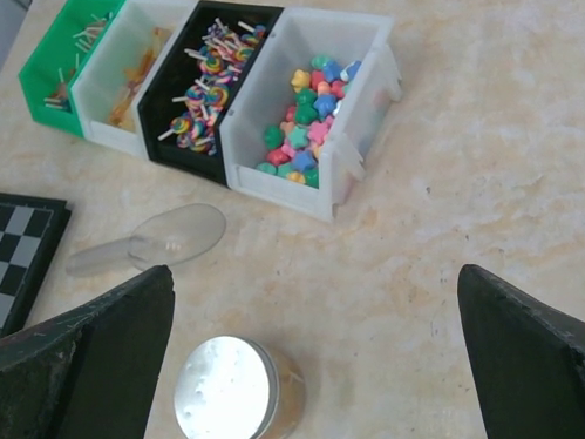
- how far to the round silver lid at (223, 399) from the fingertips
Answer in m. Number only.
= 0.264
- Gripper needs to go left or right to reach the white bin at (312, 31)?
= left
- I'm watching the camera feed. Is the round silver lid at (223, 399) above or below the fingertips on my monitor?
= below
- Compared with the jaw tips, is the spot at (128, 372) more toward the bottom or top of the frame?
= bottom
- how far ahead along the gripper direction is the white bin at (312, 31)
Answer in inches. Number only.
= 14.6
